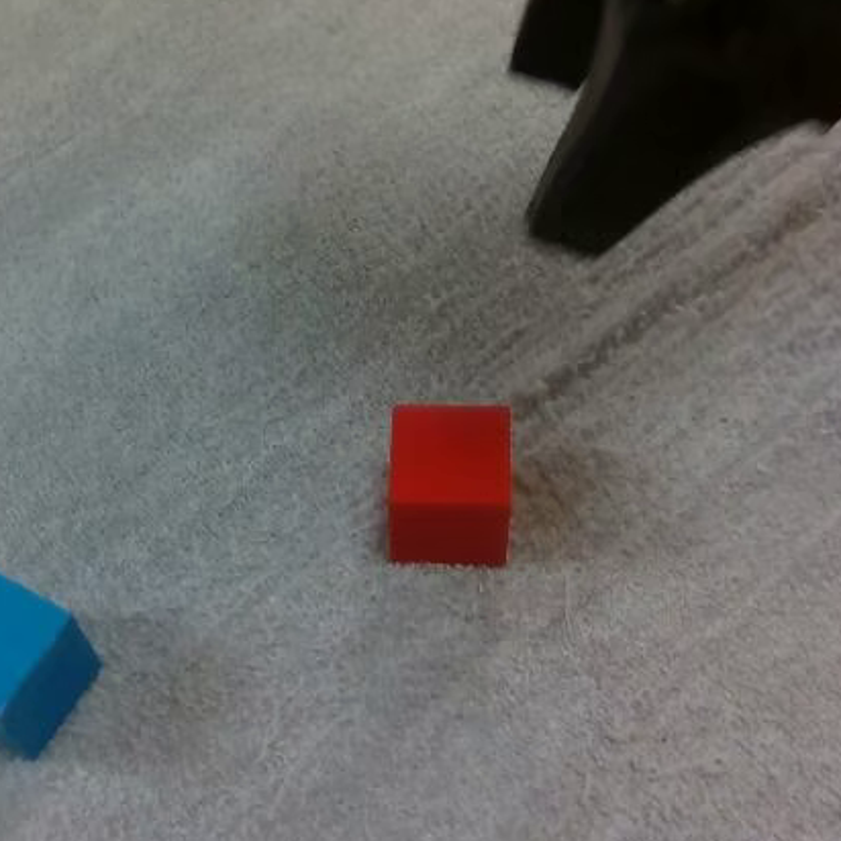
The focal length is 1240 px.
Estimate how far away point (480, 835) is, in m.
0.28
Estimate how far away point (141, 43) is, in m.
0.44
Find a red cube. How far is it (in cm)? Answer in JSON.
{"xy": [450, 484], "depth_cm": 29.4}
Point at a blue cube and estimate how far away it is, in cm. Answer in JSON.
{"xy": [5, 660], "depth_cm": 28.8}
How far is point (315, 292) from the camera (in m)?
0.37
